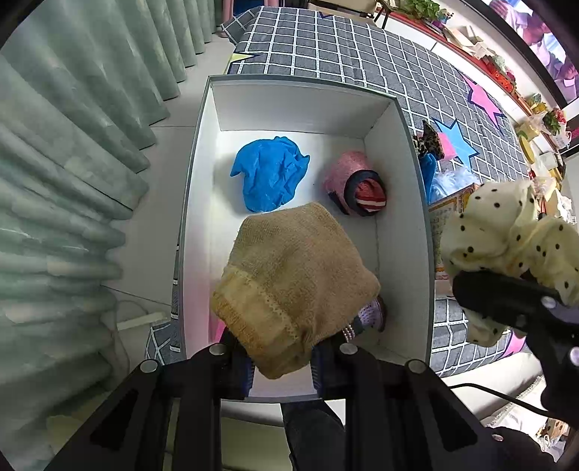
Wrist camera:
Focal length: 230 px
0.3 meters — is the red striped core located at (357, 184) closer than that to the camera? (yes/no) Yes
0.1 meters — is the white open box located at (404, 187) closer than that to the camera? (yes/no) No
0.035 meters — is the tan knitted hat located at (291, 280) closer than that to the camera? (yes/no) No
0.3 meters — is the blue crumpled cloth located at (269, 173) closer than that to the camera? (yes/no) Yes
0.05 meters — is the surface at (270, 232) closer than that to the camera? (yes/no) No
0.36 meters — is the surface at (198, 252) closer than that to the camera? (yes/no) Yes
